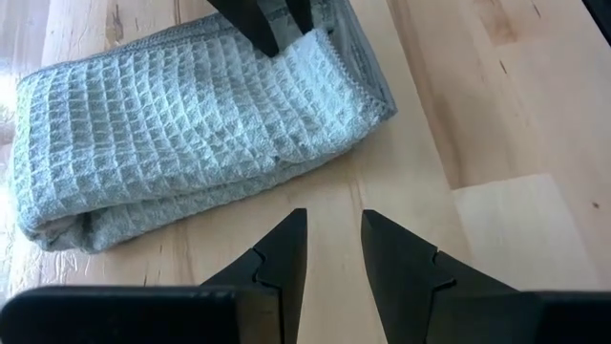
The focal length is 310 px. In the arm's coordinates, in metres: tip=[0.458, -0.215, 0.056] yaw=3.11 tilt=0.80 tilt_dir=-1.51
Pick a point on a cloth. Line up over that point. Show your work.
Cloth: pixel (170, 124)
Going straight down, the gripper lands at: (338, 252)
Gap right in the picture ≈ -0.072 m
Gap up in the picture ≈ 0.049 m
Picture right, in the arm's axes = (cos(yaw), sin(yaw)) = (cos(3.11), sin(3.11)) = (-1.000, 0.032)
Picture up, in the arm's axes = (-sin(yaw), cos(yaw)) = (-0.032, -1.000)
Move = gap right × picture right + gap up × picture up = -0.072 × (-1.000, 0.032) + 0.049 × (-0.032, -1.000) = (0.070, -0.051) m
New position = tip + move = (0.458, -0.215) + (0.070, -0.051) = (0.528, -0.266) m
Length of the move = √(0.070² + (-0.051)²) = 0.087 m
Already lined up (within 0.02 m)? 0.087 ≥ 0.02, so no
